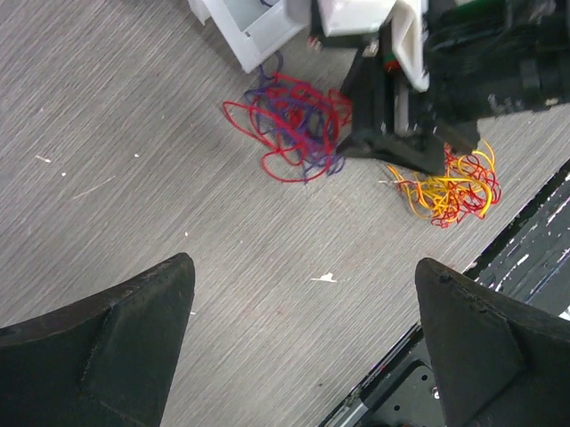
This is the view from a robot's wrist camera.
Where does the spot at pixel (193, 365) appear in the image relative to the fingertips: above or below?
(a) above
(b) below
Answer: b
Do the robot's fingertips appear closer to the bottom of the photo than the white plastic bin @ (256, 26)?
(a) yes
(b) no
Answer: a
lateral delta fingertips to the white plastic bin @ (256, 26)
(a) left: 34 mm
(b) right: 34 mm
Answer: a
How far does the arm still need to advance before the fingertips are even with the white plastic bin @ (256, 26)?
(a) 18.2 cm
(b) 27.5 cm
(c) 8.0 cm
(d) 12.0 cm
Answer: a
